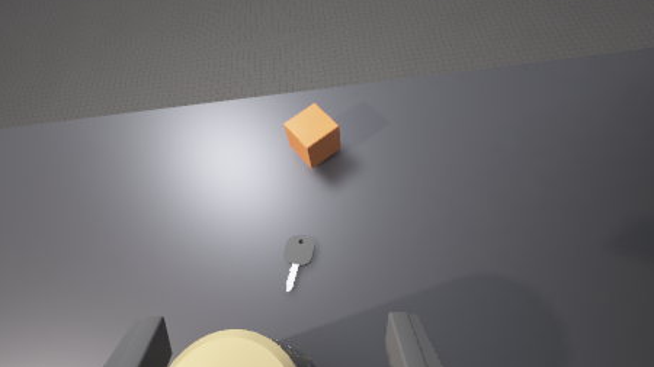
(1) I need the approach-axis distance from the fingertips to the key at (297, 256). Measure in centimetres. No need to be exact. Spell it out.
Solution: sixteen centimetres
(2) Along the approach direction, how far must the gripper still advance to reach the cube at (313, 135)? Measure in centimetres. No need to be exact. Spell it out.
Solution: twenty-one centimetres
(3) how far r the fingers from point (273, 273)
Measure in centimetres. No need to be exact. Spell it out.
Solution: eighteen centimetres
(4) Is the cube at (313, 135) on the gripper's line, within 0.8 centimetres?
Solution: no
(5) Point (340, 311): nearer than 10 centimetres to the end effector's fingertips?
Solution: no
